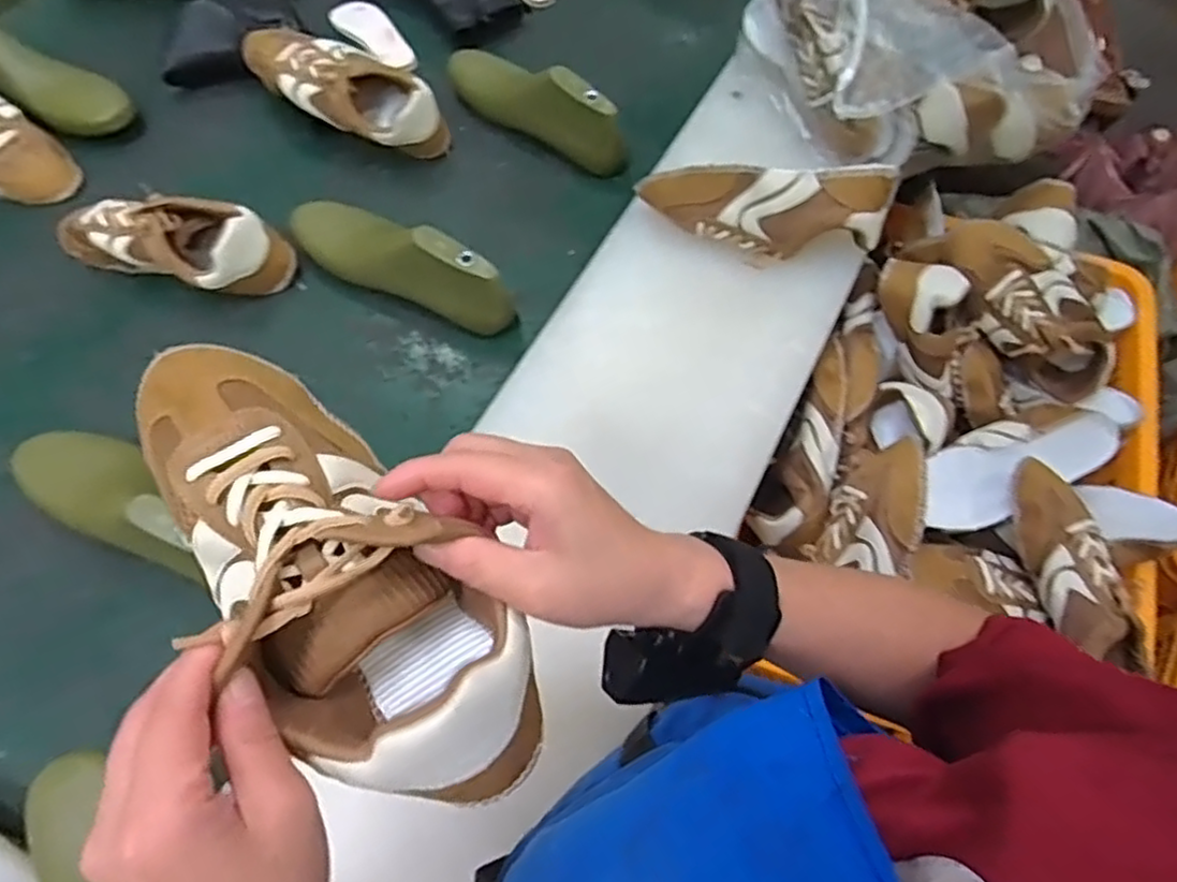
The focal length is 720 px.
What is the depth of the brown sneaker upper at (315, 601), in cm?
30.7
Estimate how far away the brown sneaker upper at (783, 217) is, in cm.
70.4
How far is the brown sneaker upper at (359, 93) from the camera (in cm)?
81.7
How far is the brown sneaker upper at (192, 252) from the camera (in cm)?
72.5
